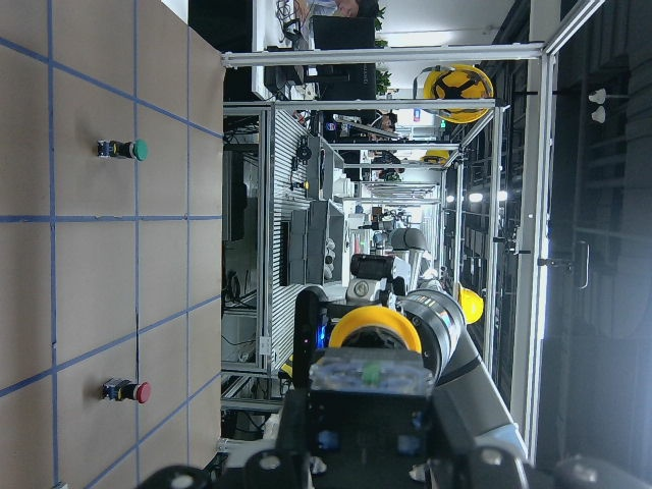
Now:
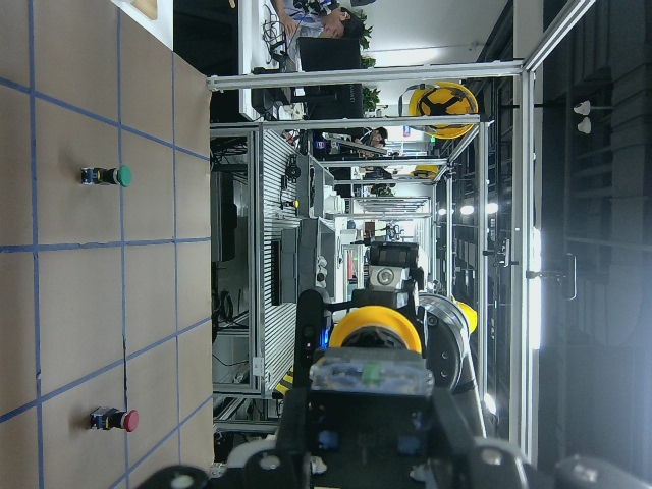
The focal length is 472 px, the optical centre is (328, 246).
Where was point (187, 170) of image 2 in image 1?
[201, 147]
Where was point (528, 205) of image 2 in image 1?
[542, 191]
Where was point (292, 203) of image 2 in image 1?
[302, 184]
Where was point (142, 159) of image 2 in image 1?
[156, 134]
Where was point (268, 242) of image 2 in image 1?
[277, 223]
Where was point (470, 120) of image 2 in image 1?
[485, 105]
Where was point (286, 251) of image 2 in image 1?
[295, 232]
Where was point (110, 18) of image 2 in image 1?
out of view
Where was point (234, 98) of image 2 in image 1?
[247, 76]
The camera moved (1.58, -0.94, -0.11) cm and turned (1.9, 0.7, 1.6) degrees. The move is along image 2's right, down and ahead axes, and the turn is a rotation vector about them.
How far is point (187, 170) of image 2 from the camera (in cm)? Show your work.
Match in image 1: (201, 147)
Lens distortion: small
With the camera's turn undone = (201, 147) rotated by (-1.9, -0.7, -1.6) degrees = (193, 167)
Shift in x = 193 - 187 = 6 px, too small to triangulate
Estimated depth: about 129.6 cm
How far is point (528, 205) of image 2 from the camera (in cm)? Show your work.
Match in image 1: (542, 191)
Lens distortion: small
With the camera's turn undone = (542, 191) rotated by (-1.9, -0.7, -1.6) degrees = (533, 201)
Shift in x = 533 - 528 = 5 px, too small to triangulate
Estimated depth: about 144.3 cm
